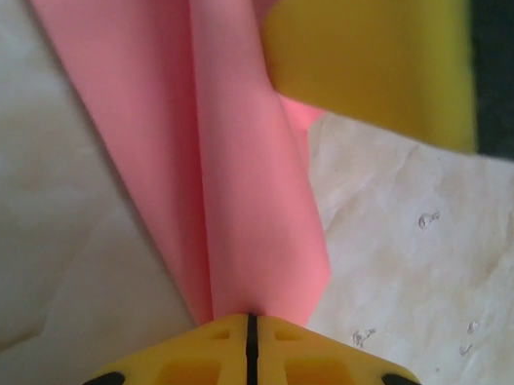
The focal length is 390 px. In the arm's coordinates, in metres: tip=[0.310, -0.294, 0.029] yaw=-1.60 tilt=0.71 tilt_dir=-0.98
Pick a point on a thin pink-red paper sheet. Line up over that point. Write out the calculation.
Thin pink-red paper sheet: at (153, 35)
Going straight down, the gripper lands at: (224, 316)
Gap right in the image ≈ -0.023 m
Gap up in the image ≈ 0.068 m
Image right, in the arm's axes = (cos(yaw), sin(yaw)) = (cos(-1.60), sin(-1.60)) = (-0.029, -1.000)
Image up, in the arm's axes = (-sin(yaw), cos(yaw)) = (1.000, -0.029)
Move = gap right × image right + gap up × image up = -0.023 × (-0.029, -1.000) + 0.068 × (1.000, -0.029) = (0.069, 0.021) m
New position = tip + move = (0.310, -0.294) + (0.069, 0.021) = (0.379, -0.273) m
Distance to move = √(0.069² + 0.021²) = 0.072 m
Already lined up (within 0.02 m)? 0.072 ≥ 0.02, so no
